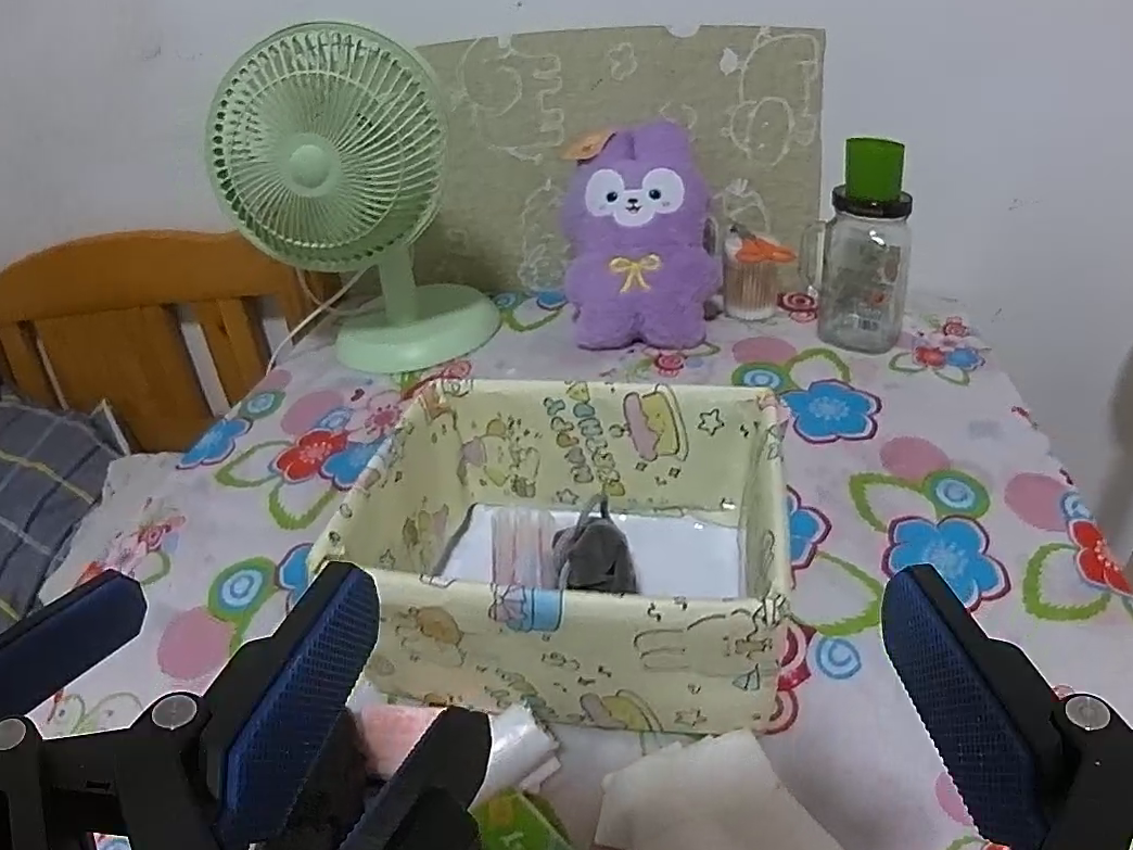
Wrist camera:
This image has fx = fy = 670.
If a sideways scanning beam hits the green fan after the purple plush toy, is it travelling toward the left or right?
left
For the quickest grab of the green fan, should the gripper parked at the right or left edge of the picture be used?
left
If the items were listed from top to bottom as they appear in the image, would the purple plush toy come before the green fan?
no
